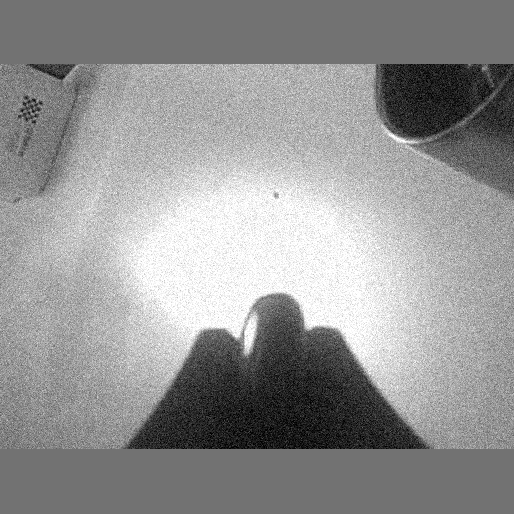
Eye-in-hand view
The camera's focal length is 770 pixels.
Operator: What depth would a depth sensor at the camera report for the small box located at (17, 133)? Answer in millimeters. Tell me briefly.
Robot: Depth: 1463 mm.
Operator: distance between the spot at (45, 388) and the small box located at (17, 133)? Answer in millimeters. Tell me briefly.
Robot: About 747 mm.
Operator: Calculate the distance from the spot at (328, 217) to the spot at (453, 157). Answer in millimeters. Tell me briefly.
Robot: Approximately 205 mm.
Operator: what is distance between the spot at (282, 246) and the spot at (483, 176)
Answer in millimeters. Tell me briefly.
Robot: Estimated: 239 mm.
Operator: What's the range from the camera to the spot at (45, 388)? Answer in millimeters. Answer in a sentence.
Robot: Its depth is about 862 mm.
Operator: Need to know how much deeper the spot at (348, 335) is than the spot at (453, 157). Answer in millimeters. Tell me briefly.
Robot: 153 mm.
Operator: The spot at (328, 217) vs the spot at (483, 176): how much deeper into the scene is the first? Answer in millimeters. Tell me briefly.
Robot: 198 mm.
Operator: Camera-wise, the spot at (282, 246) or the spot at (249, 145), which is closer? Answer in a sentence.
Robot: Pretty sure it's the spot at (282, 246).
